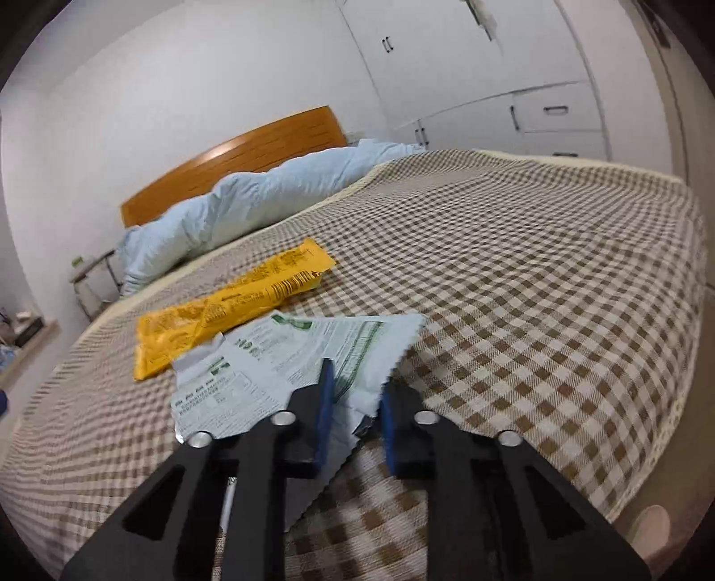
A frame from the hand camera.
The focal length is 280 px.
[request] Camera distance of pixel (x=300, y=235) in inches?
[reply] approx. 18.8 inches
[request] Camera distance of pixel (x=132, y=234) in inches?
[reply] approx. 41.6 inches
[request] Camera distance of pixel (x=468, y=438) in inches?
[reply] approx. 2.6 inches
[request] Camera distance of pixel (x=501, y=154) in inches?
[reply] approx. 22.9 inches
[request] Camera distance of pixel (x=450, y=483) in inches?
[reply] approx. 2.0 inches
[request] Camera distance of pixel (x=213, y=155) in inches?
[reply] approx. 62.4 inches
